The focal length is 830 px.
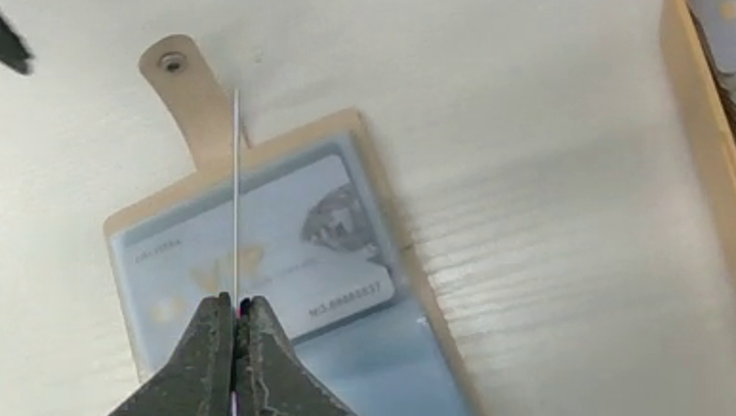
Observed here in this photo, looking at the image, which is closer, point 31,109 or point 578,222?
point 578,222

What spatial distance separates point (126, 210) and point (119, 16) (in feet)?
0.301

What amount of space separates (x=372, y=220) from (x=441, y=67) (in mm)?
63

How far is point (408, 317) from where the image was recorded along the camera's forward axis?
0.260 meters

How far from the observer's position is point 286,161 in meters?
0.286

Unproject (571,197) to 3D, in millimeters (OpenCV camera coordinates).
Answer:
(62, -3, 270)

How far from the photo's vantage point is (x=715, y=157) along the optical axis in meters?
0.235

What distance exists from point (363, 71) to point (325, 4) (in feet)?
0.115

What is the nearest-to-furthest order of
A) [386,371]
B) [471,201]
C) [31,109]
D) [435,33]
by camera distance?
[386,371] → [471,201] → [435,33] → [31,109]

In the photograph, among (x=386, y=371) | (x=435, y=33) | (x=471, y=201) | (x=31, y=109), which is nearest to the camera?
(x=386, y=371)

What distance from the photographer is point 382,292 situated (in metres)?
0.264

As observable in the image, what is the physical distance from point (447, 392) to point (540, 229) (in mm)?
60

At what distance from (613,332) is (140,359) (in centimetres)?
15.0

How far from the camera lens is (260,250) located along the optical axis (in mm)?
277

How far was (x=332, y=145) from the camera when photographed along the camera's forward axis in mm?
284

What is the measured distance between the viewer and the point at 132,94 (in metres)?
0.323

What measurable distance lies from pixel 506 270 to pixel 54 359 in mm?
162

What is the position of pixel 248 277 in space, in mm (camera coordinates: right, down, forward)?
(-41, 23, 274)

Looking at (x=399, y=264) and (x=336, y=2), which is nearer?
(x=399, y=264)

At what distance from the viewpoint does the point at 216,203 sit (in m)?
0.288

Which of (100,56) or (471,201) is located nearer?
(471,201)

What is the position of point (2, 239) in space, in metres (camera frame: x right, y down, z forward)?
(-0.146, 0.013, 0.312)

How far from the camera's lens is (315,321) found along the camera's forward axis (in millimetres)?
264
